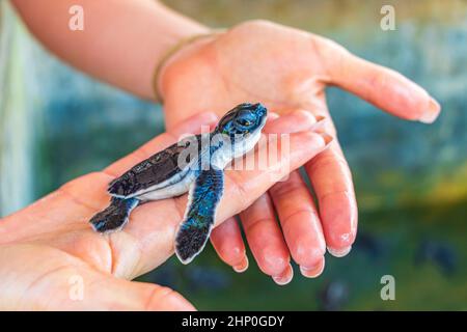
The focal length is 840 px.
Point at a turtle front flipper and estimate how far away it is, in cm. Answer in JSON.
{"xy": [199, 214], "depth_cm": 35.4}
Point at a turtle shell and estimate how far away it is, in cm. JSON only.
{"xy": [153, 171], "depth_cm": 37.8}
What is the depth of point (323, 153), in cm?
40.0
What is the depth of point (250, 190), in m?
0.370
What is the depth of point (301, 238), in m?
0.360
